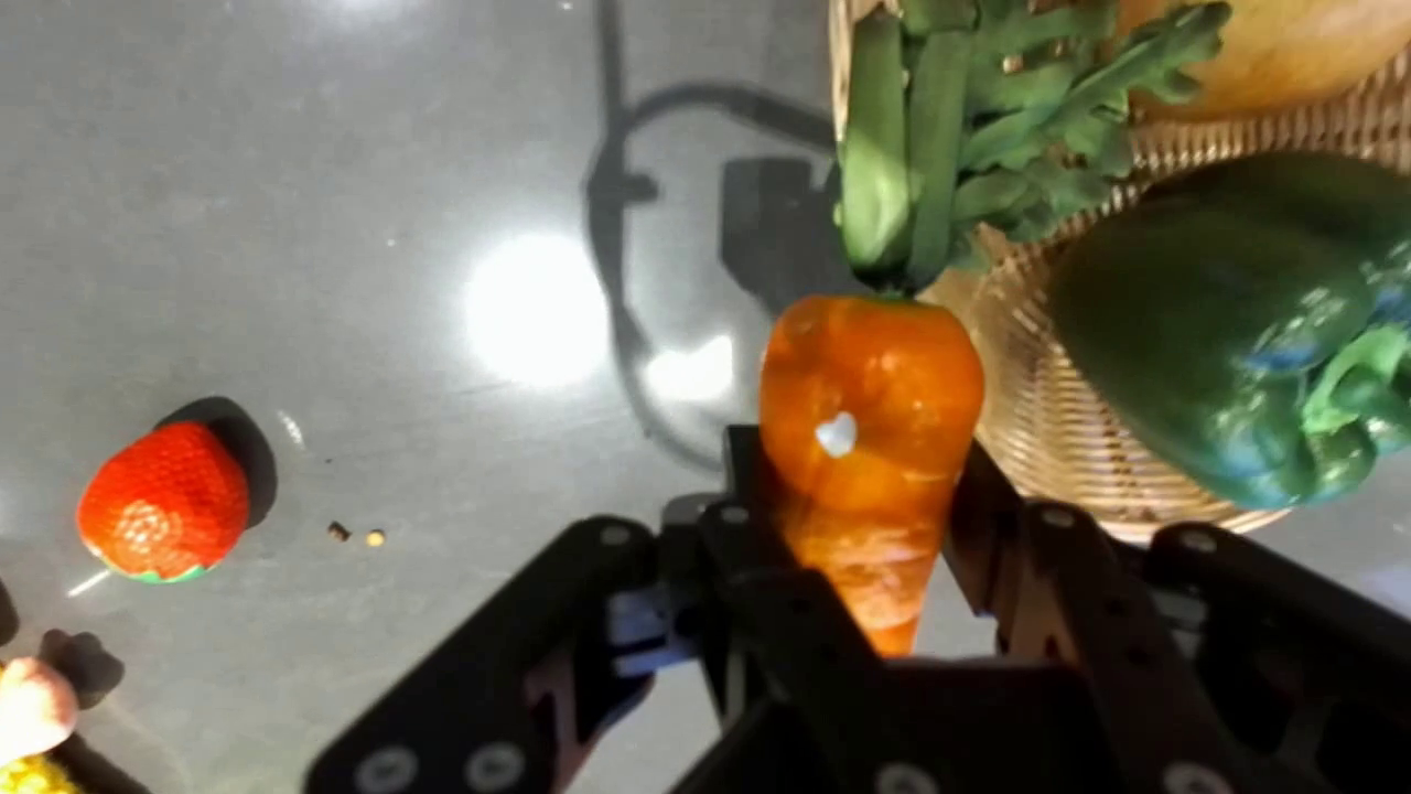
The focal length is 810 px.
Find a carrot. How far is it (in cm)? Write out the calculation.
Position in the image: (870, 426)
Edge pixels: (760, 439), (953, 493)
Apparent size = sqrt((953 - 760)**2 + (493 - 439)**2) = 200 px
True size ~ 3.5 cm
Distance = focal length * true size / apparent size = 810 * 3.5 / 200 = 14.2 cm
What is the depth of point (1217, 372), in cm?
18.2
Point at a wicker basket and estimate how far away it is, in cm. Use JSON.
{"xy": [1075, 441], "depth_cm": 23.9}
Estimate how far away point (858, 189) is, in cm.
14.6
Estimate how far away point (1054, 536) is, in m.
0.122
